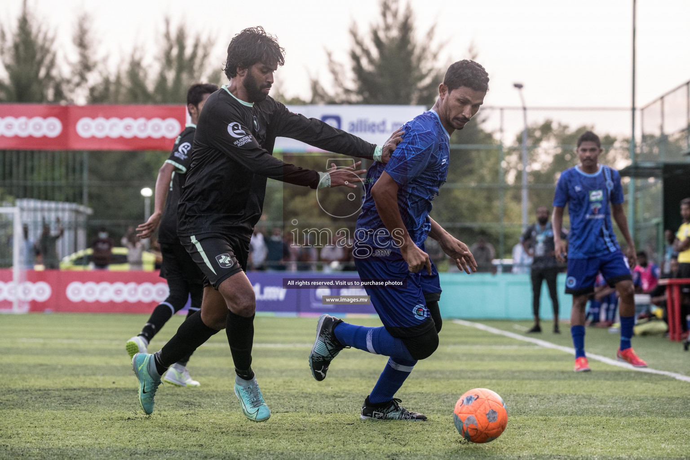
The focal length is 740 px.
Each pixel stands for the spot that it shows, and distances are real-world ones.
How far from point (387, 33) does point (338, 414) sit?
37433 millimetres

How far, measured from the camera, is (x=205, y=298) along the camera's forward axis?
13.8ft

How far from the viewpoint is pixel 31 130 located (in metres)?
17.1

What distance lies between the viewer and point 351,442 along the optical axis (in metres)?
3.68

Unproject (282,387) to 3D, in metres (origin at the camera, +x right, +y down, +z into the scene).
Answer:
(-0.48, 1.22, 5.70)

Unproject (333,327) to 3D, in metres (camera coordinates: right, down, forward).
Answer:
(-0.07, 0.58, 4.40)

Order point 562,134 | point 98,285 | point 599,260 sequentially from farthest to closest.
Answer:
point 562,134 → point 98,285 → point 599,260

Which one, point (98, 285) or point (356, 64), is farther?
point (356, 64)

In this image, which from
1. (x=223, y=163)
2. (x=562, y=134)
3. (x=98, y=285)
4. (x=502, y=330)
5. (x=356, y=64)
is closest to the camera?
(x=223, y=163)

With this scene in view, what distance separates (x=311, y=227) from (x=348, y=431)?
1386 cm

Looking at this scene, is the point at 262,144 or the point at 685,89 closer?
the point at 262,144

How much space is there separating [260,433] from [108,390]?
2004 millimetres

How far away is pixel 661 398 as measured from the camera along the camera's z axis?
5109 millimetres

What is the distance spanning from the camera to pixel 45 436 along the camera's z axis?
3768 millimetres

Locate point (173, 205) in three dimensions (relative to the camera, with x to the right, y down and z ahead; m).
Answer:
(-1.32, -0.19, 5.70)

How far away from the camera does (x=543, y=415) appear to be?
14.7 ft

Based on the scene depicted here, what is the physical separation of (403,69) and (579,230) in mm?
33006

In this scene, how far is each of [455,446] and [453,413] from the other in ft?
0.97

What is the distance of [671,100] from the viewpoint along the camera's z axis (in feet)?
52.4

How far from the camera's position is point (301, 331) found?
12484mm

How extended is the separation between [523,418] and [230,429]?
67.9 inches

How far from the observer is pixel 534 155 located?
20688mm
